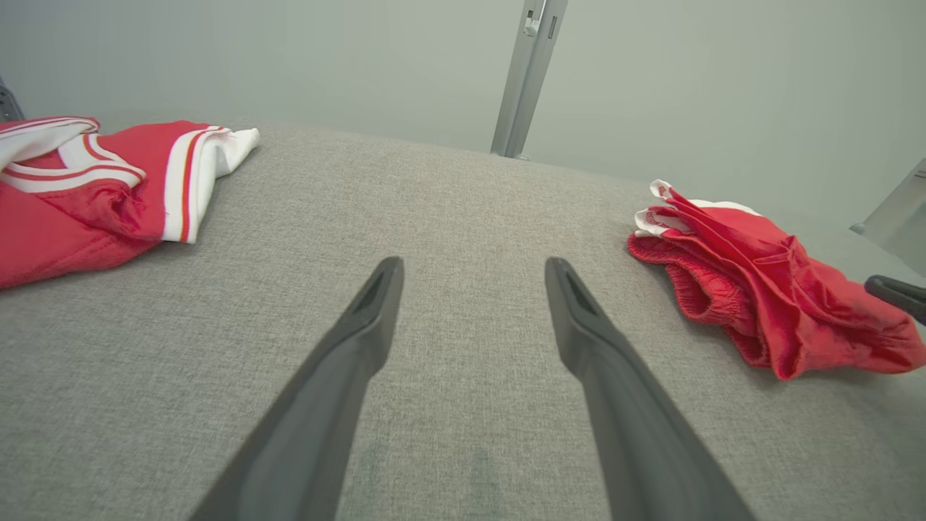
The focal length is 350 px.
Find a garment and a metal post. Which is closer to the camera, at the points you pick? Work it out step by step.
Garment: pixel (759, 289), depth: about 21.3 cm
Metal post: pixel (524, 80), depth: about 67.2 cm
Depths: 21.3 < 67.2
Closer: garment
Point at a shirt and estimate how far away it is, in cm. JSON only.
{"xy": [87, 189], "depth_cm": 19.2}
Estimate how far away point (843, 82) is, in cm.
66.8
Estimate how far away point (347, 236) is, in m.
0.247
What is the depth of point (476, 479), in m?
0.152
